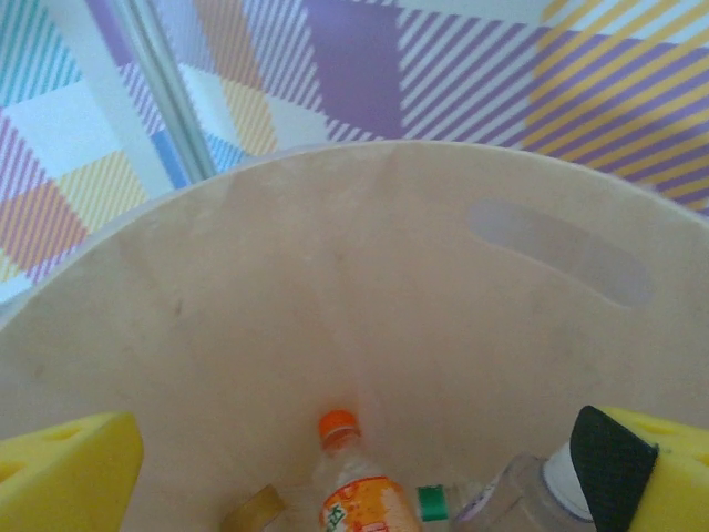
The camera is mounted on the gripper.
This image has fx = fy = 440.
(1) If the end effector travels 8.9 cm straight along where it's pointed, does it stop short of the bin at [366, 277]?
A: Yes
B: No
Solution: A
(2) The gripper needs to line up with the bin at [366, 277]; what side-to-side move does that take?
Solution: 0.7 cm right
